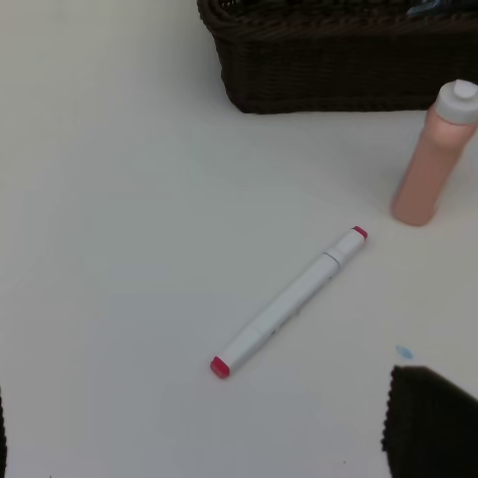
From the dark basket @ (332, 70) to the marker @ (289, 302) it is 18.9 centimeters.
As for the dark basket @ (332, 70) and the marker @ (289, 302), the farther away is the dark basket.
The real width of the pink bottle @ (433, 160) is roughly 2.6 centimeters.
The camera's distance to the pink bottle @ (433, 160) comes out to 37.7 centimeters.
